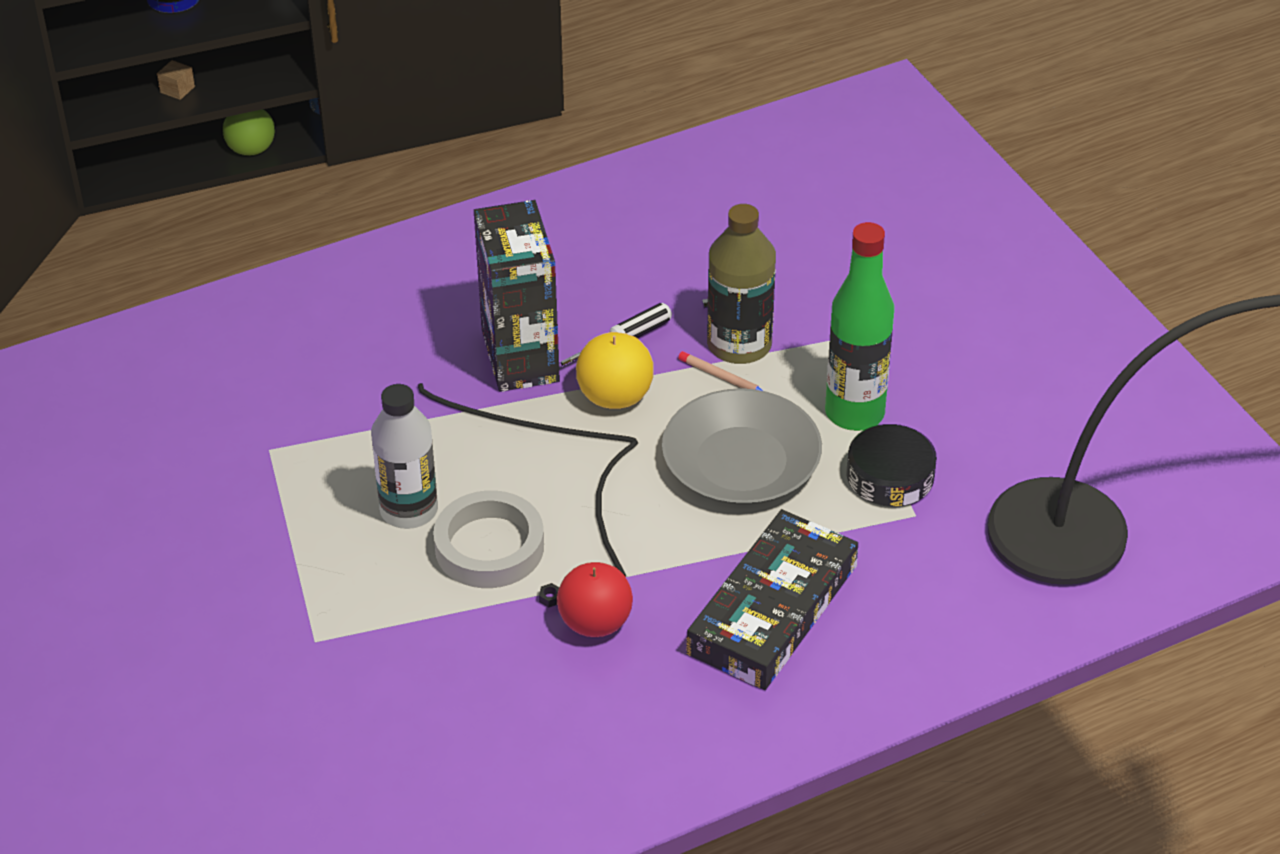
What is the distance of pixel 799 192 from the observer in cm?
273.1

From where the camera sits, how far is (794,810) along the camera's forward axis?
3.241 m

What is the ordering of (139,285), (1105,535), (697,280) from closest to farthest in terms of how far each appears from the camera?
(1105,535)
(697,280)
(139,285)

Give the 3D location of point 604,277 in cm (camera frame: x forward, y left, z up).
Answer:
(263.5, 3.7, 15.7)

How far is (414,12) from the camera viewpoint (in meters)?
4.014

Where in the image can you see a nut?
(546, 591)

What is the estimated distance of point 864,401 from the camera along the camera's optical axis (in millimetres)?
2444

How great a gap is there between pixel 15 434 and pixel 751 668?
2.571 feet

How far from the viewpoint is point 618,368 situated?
2446 mm

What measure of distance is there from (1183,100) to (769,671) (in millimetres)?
2342

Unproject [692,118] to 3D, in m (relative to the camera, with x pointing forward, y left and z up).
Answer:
(4.257, -0.089, 0.523)

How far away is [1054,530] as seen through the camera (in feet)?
7.719

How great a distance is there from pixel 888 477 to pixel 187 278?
188.1 cm

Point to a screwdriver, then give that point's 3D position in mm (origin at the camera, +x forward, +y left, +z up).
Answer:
(637, 324), at (2553, 3, 104)

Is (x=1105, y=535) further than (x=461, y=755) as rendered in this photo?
Yes

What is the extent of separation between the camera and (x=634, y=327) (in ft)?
8.371

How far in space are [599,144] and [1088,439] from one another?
204.9 centimetres

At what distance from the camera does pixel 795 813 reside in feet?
10.621
